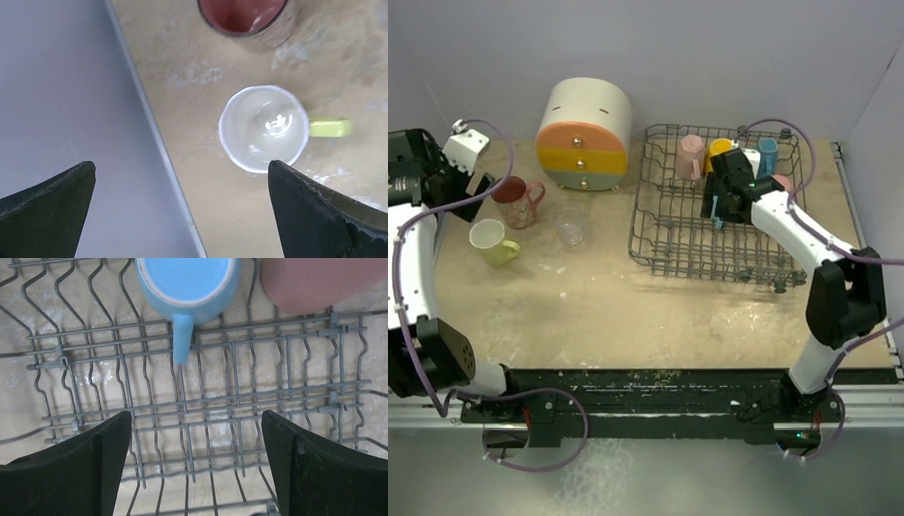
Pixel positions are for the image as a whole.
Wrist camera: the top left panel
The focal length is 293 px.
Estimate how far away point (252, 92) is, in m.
0.276
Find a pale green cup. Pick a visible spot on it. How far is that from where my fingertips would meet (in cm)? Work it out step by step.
Where the fingertips would meet: at (180, 167), depth ~ 14.8 cm
Pale green cup: at (264, 129), depth ~ 38.3 cm
Forward = object depth - fingertip depth = 38.3 - 14.8 = 23.5 cm
Right of the fingertips ~ 9.7 cm
Down from the fingertips ~ -1.1 cm
Distance = sqrt(forward**2 + right**2 + down**2) = sqrt(23.5**2 + 9.7**2 + (-1.1)**2) = 25.4 cm
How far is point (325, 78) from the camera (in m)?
0.350
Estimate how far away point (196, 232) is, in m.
0.438
